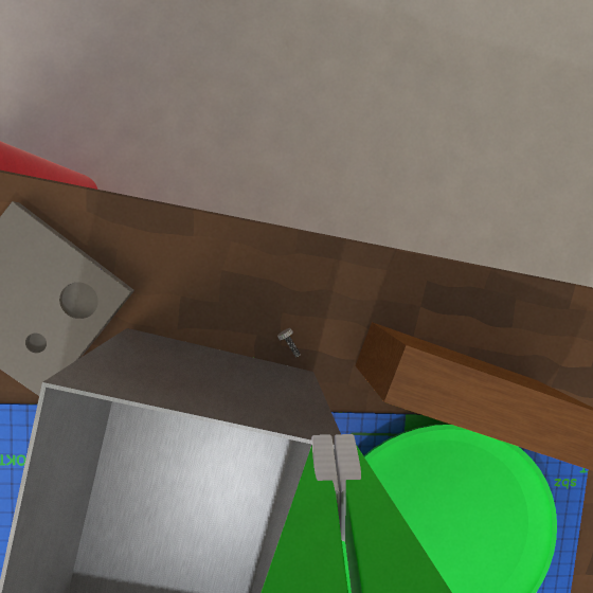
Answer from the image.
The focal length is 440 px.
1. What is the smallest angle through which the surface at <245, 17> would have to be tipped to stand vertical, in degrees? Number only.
90
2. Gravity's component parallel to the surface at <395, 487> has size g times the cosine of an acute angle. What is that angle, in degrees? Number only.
90
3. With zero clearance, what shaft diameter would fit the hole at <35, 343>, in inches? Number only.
0.7
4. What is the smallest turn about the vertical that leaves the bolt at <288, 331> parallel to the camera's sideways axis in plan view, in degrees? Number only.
60
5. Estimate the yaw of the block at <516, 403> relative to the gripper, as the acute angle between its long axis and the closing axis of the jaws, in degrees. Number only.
21
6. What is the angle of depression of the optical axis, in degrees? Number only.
82
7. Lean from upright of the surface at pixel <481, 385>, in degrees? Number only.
90
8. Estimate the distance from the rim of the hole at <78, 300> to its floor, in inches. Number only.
0.2
